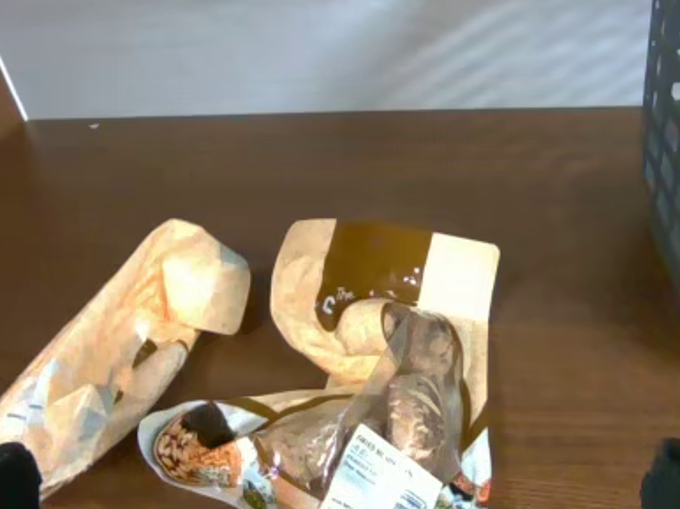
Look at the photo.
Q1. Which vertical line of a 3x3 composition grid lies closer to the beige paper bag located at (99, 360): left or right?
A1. left

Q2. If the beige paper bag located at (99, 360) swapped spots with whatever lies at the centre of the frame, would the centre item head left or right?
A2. left

